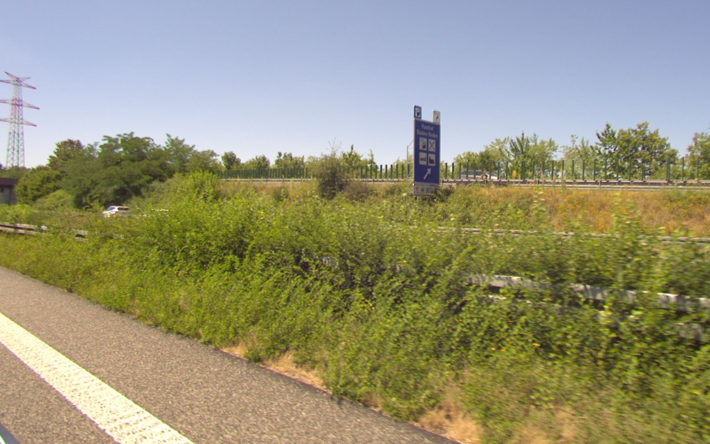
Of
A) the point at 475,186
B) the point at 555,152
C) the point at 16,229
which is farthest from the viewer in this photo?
the point at 555,152

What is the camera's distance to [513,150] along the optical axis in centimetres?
4527

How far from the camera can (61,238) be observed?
1246cm

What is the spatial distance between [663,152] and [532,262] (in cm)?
3545

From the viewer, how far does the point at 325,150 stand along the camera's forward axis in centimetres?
4390

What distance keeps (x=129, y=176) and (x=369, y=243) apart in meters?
71.3

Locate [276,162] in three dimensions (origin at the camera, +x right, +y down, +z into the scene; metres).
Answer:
(-11.35, -8.42, 70.92)

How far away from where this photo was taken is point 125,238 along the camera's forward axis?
10.3m

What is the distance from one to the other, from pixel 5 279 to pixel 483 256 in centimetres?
938

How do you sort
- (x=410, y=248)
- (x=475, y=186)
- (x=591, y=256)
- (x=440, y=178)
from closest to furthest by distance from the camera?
1. (x=591, y=256)
2. (x=410, y=248)
3. (x=475, y=186)
4. (x=440, y=178)

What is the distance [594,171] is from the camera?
36.7 metres

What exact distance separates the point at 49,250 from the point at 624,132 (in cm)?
3558

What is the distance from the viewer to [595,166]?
35.0 meters

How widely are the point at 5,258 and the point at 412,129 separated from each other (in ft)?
79.1

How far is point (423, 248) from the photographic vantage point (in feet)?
17.5

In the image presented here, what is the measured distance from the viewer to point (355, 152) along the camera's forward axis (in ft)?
199

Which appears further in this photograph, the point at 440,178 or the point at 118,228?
the point at 440,178

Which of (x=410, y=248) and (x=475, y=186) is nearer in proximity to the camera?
(x=410, y=248)

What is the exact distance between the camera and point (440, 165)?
113 ft

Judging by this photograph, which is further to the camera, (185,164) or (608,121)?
(185,164)

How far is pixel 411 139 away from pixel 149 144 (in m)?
57.5

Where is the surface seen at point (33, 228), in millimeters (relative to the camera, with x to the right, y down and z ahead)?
(-9744, 183, 15432)

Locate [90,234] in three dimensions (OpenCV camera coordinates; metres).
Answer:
(-6.12, 0.27, 11.71)
